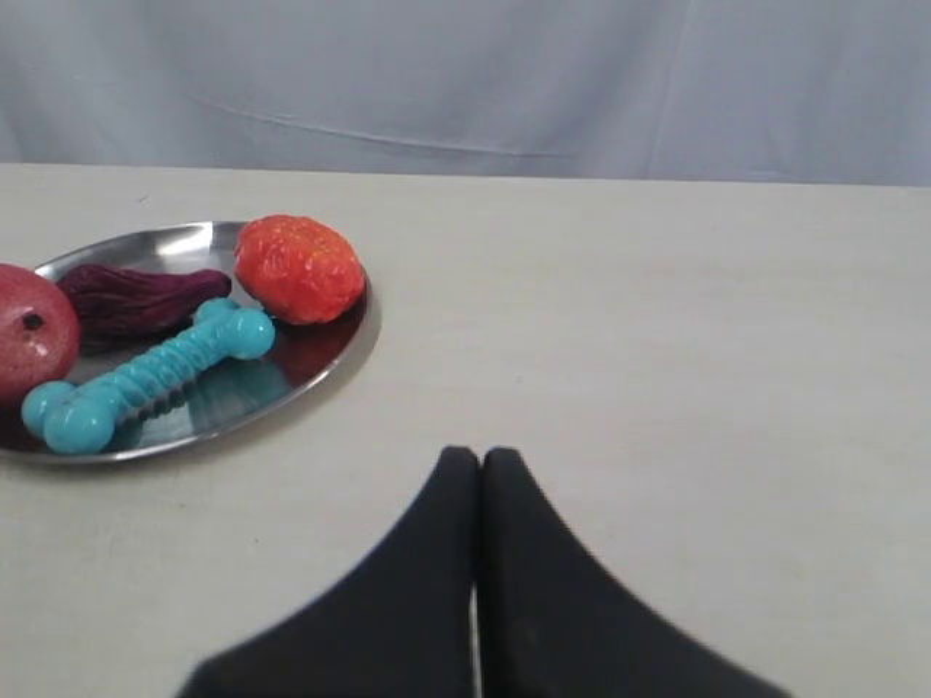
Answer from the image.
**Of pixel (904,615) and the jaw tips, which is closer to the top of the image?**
The jaw tips are closer to the top edge than pixel (904,615).

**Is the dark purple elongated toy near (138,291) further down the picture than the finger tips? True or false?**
False.

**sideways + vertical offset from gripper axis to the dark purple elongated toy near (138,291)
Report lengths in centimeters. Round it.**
It's 21 cm left and 7 cm down.

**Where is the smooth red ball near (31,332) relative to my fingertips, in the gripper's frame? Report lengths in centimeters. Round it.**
You'd move 24 cm left, 7 cm down and 27 cm forward.

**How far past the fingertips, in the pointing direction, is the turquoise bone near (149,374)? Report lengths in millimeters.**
272 mm more.

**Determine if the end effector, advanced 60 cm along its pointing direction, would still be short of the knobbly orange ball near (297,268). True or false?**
False.

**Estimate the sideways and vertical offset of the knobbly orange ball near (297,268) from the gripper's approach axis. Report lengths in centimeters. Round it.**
It's 10 cm left and 6 cm down.

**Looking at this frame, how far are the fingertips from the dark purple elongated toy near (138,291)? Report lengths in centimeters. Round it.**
It measures 40 cm.

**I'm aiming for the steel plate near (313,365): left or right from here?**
left

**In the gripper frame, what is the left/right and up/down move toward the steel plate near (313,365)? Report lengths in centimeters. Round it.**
The in-plane displacement from the gripper axis to the steel plate near (313,365) amounts to 9 cm left and 11 cm down.

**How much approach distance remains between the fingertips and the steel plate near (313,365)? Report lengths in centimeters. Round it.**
30 cm in the pointing direction.

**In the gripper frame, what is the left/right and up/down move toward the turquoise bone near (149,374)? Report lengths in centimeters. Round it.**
To center the turquoise bone near (149,374) on the tool axis, the gripper moves 18 cm left and 10 cm down.

